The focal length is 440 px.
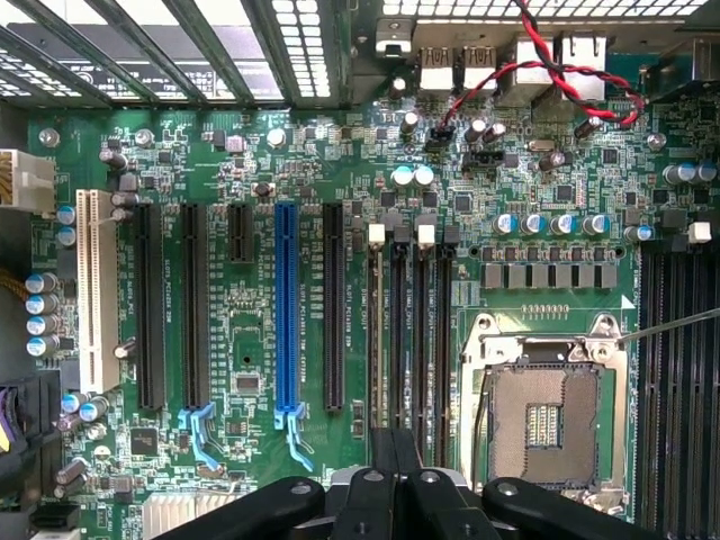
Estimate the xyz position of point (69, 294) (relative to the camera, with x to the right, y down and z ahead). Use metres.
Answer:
(-0.130, 0.009, 0.197)

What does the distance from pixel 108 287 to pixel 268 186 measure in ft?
0.270

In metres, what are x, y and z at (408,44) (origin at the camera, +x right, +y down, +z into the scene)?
(0.019, -0.089, 0.170)

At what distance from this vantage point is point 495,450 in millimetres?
203

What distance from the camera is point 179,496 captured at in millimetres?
199

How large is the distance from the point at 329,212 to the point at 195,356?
88 millimetres

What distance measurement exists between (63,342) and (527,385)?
211 millimetres

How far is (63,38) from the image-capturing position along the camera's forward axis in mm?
136

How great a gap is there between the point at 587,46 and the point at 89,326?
0.755 ft

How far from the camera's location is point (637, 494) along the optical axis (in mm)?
204

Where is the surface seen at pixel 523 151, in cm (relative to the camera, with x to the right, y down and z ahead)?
(7.4, -5.6, 20.0)

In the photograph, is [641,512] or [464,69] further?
[641,512]

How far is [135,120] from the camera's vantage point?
197mm

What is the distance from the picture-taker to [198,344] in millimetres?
198

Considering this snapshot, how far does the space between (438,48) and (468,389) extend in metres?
0.148

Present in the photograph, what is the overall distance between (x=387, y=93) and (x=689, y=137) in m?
0.139

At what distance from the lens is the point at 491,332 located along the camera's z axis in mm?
202

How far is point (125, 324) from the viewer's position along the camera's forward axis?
0.199 meters

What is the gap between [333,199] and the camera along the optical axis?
19.9 cm

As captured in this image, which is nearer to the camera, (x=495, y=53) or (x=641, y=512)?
(x=495, y=53)
